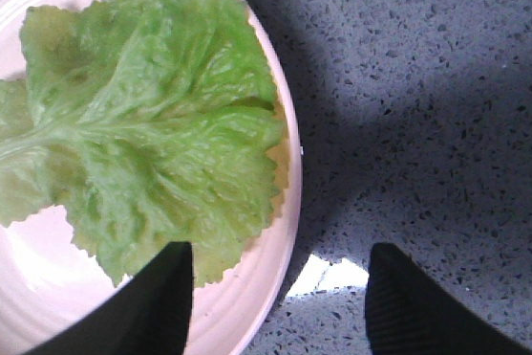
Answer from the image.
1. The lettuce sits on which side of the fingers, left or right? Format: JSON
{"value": "left"}
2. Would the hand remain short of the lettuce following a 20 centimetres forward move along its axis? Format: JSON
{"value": false}
